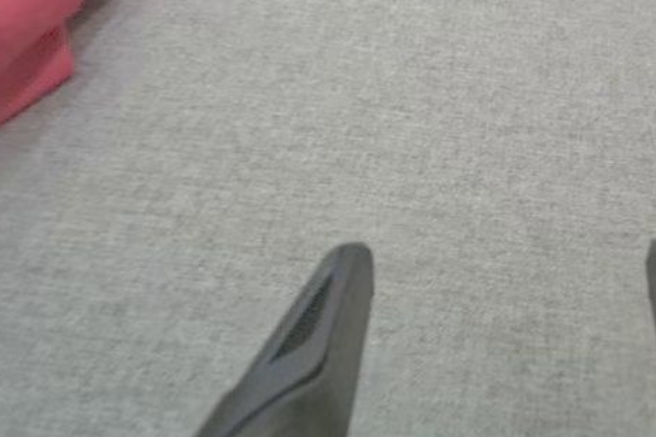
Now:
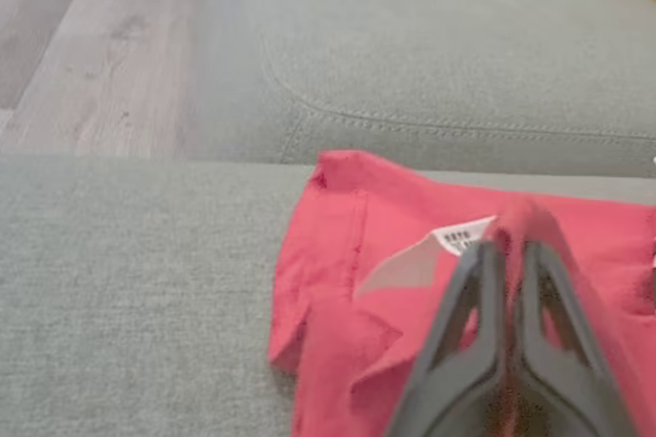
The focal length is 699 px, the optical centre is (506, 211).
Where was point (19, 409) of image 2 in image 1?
out of view
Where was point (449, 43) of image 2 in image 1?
out of view
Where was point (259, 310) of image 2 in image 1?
out of view
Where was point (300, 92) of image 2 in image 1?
out of view
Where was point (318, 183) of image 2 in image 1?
out of view
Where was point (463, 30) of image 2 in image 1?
out of view
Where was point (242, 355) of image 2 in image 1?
out of view
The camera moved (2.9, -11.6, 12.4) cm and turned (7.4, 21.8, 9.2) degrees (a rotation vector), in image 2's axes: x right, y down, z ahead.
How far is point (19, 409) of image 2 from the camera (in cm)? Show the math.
In image 1: out of view, so can't triangulate
Estimated depth ≈ 16.6 cm
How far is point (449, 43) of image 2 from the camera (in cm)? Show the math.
In image 1: out of view, so can't triangulate
Estimated depth ≈ 55.0 cm
